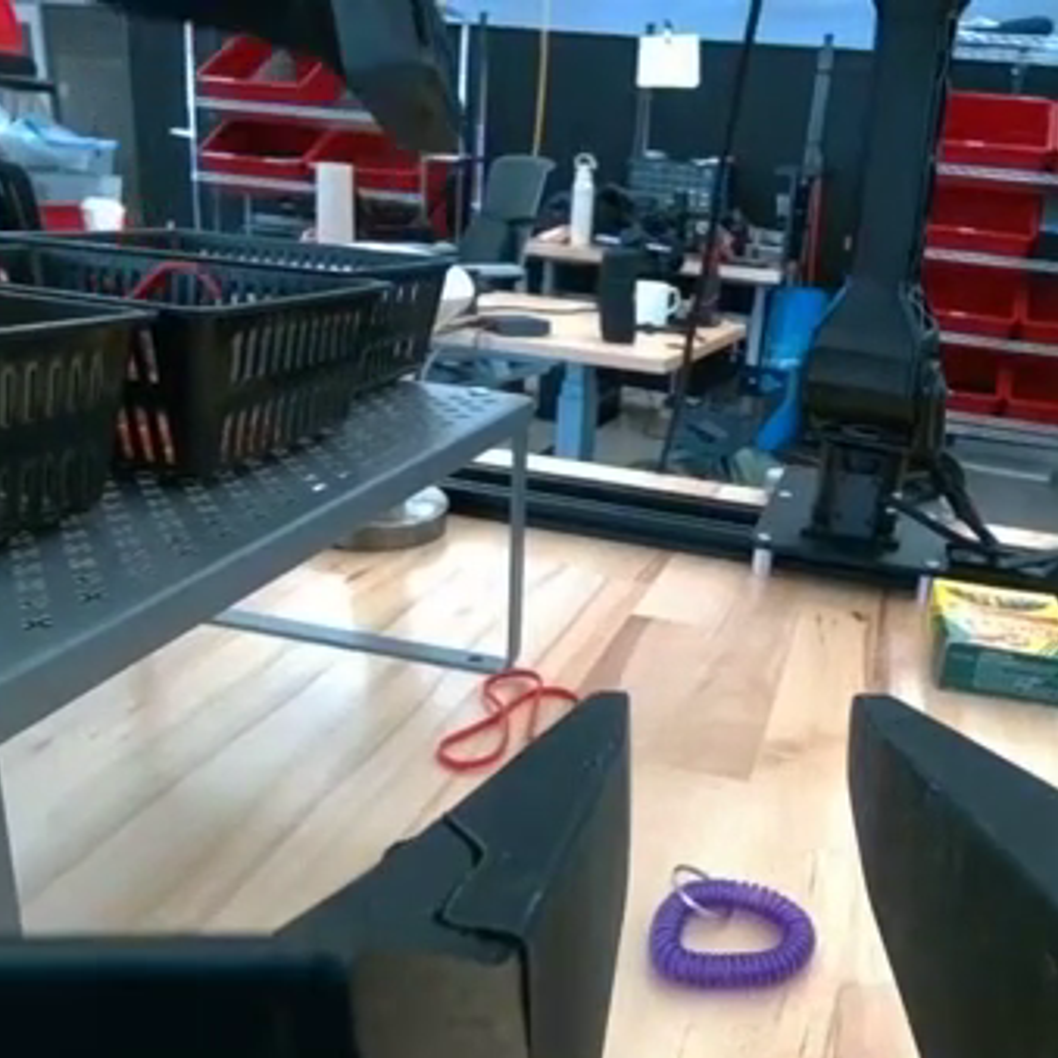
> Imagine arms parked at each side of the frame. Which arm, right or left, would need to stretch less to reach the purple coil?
right
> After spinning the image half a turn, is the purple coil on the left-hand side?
yes
